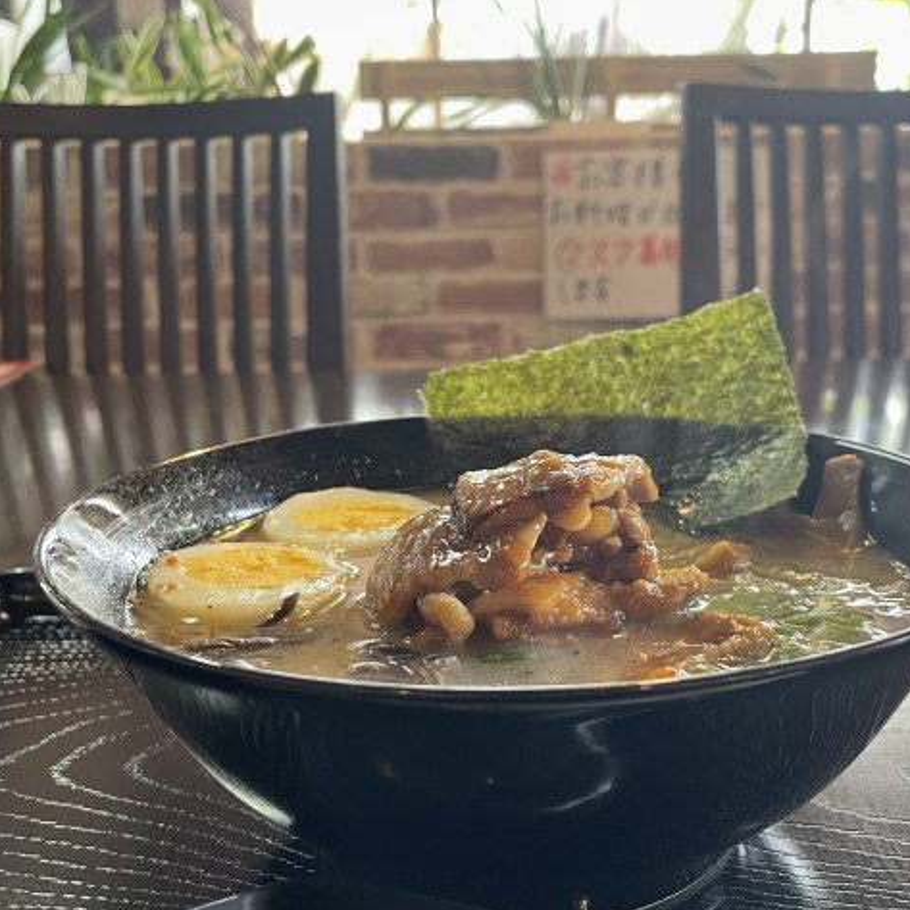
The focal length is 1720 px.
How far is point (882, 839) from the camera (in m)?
0.380
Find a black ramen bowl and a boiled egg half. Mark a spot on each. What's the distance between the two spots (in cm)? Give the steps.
Black ramen bowl: at (520, 749), depth ≈ 32.8 cm
Boiled egg half: at (243, 581), depth ≈ 42.6 cm
Gap across the image ≈ 7.2 cm
Depth gap = 42.6 - 32.8 = 9.8 cm
Straight-line distance = √(gap across the image² + depth gap²) = √(7.2² + 9.8²) = 12.2 cm
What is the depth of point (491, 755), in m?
0.329
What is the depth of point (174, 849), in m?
0.381
